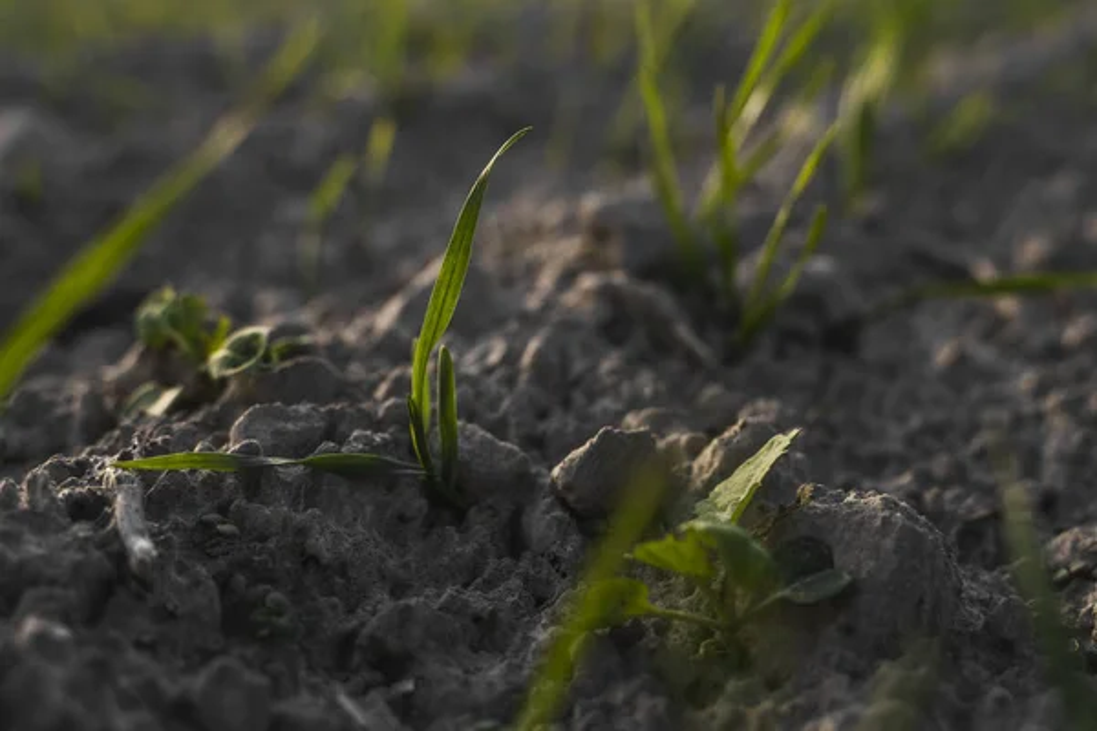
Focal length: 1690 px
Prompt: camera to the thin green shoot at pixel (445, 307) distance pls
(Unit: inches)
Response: The thin green shoot at pixel (445, 307) is at a depth of 14.1 inches.

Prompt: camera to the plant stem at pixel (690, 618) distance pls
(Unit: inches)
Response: The plant stem at pixel (690, 618) is at a depth of 12.9 inches.

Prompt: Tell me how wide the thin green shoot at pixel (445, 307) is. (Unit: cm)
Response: The breadth of the thin green shoot at pixel (445, 307) is about 0.5 centimeters.

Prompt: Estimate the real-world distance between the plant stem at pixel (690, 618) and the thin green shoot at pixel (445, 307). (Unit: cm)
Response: The 3D distance between the plant stem at pixel (690, 618) and the thin green shoot at pixel (445, 307) comes to 8.4 centimeters.

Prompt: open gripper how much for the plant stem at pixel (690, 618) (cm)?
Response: The span of the plant stem at pixel (690, 618) from edge to edge is 0.2 centimeters.

